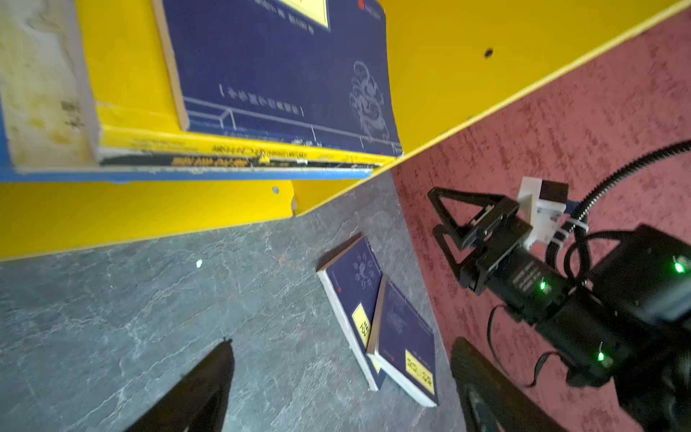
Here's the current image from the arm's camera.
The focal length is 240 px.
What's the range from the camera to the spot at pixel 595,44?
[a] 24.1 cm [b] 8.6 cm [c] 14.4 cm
c
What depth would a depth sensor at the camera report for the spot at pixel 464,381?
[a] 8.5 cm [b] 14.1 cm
a
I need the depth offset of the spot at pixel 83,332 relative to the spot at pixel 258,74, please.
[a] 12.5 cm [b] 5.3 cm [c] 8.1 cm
b
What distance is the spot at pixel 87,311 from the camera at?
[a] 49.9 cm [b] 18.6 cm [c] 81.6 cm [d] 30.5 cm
b
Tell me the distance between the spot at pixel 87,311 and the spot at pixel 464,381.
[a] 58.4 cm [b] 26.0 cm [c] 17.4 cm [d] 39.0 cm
b
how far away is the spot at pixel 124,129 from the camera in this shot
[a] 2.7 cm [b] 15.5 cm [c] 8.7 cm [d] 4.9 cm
c
